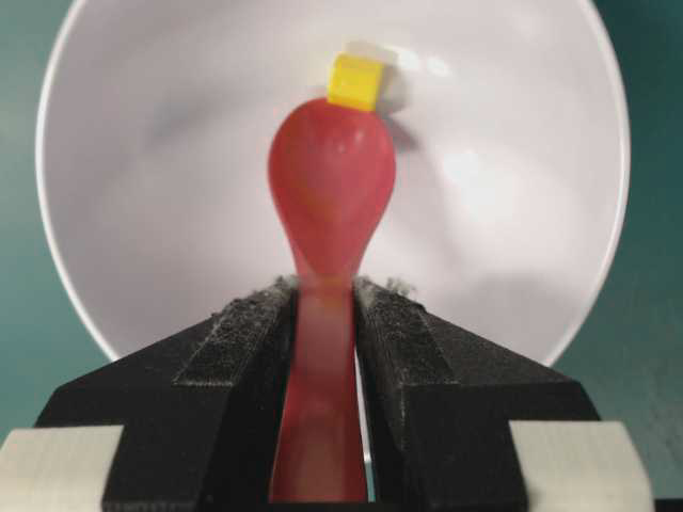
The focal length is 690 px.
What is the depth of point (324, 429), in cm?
12.0
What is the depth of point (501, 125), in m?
0.21
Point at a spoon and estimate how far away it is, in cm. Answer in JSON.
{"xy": [331, 162], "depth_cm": 17.9}
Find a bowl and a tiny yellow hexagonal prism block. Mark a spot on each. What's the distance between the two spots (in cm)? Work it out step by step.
Bowl: pixel (169, 95), depth ≈ 21.6 cm
Tiny yellow hexagonal prism block: pixel (356, 75), depth ≈ 19.9 cm
Gap across the image ≈ 5.8 cm
Depth gap = 21.6 − 19.9 = 1.7 cm
Distance = √(gap across the image² + depth gap²) = √(5.8² + 1.7²) = 6.0 cm
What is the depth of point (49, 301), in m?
0.27
